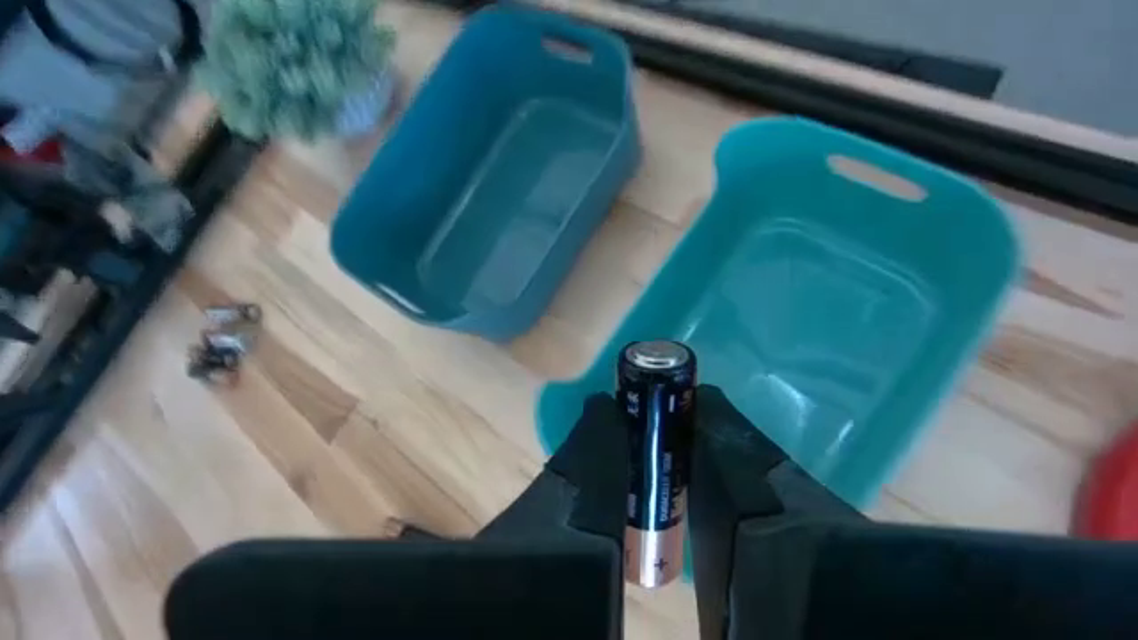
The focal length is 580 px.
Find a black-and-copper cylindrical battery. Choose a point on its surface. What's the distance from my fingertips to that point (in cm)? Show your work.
Where the fingertips would meet: pixel (632, 425), depth: about 10.9 cm
Black-and-copper cylindrical battery: pixel (658, 363), depth: about 9.5 cm
Forward = object depth - fingertip depth = 9.5 - 10.9 = -1.4 cm
Right of the fingertips: about 0.3 cm
Down from the fingertips: about -1.2 cm
Straight-line distance = sqrt(forward^2 + right^2 + down^2) = sqrt((-1.4)^2 + 0.3^2 + (-1.2)^2) = 1.9 cm
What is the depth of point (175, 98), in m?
0.665
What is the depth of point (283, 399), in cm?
46.4
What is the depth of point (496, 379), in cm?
39.3
